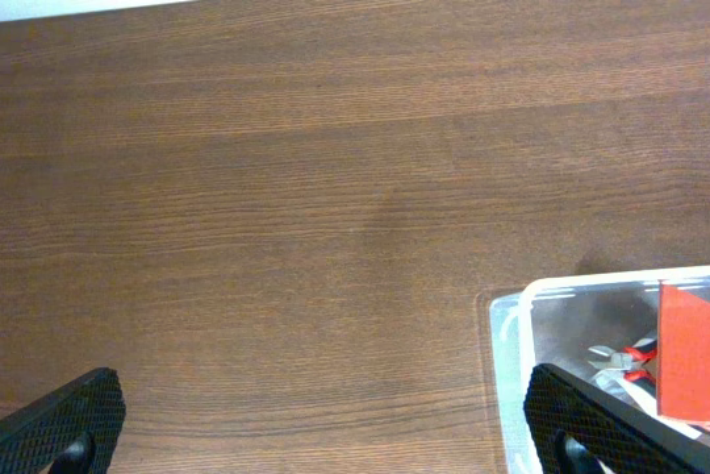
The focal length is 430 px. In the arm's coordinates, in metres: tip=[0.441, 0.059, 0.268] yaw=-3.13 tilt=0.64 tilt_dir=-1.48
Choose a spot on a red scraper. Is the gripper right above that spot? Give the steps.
Red scraper: pixel (701, 399)
Going straight down, the gripper lands at: (344, 336)
Gap right in the image ≈ 0.250 m
Gap up in the image ≈ -0.038 m
Image right, in the arm's axes = (cos(yaw), sin(yaw)) = (cos(-3.13), sin(-3.13)) = (-1.000, -0.012)
Image up, in the arm's axes = (-sin(yaw), cos(yaw)) = (0.012, -1.000)
Move = gap right * image right + gap up * image up = 0.250 * (-1.000, -0.012) + (-0.038) * (0.012, -1.000) = (-0.250, 0.035) m
Target = tip + move = (0.441, 0.059) + (-0.250, 0.035) = (0.191, 0.094) m
Distance to move = sqrt((-0.250)^2 + 0.035^2) = 0.252 m
Lined up (within 0.02 m)? 0.252 >= 0.02, so no
